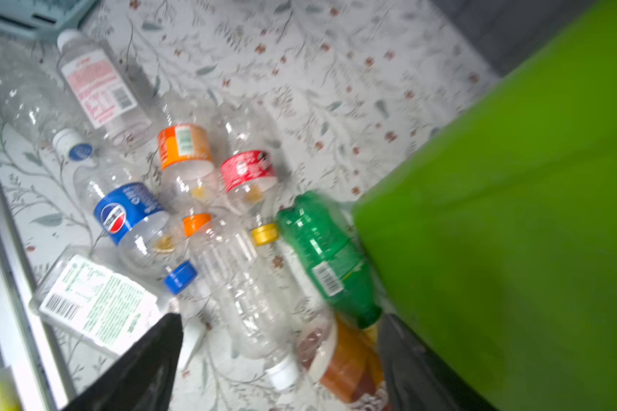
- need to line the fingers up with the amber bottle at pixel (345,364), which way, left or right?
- right
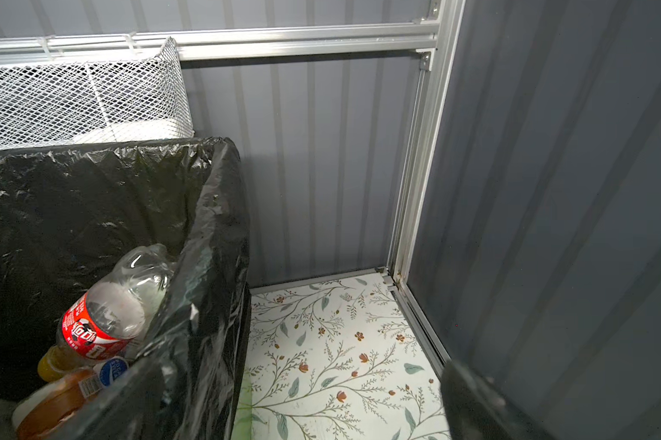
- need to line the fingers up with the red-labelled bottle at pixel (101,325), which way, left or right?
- left
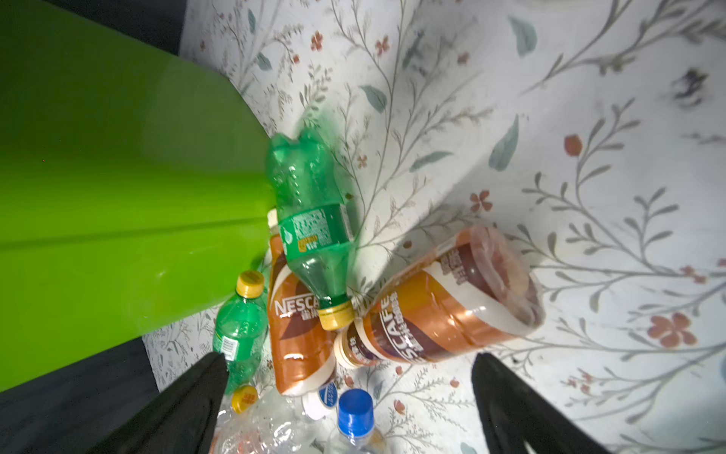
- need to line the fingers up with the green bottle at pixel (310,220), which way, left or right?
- left
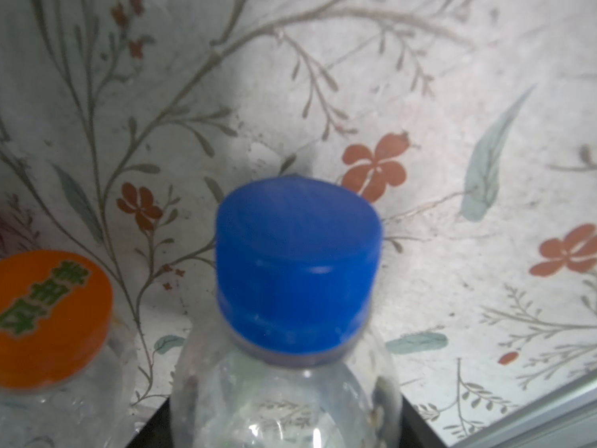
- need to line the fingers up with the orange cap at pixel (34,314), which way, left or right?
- left
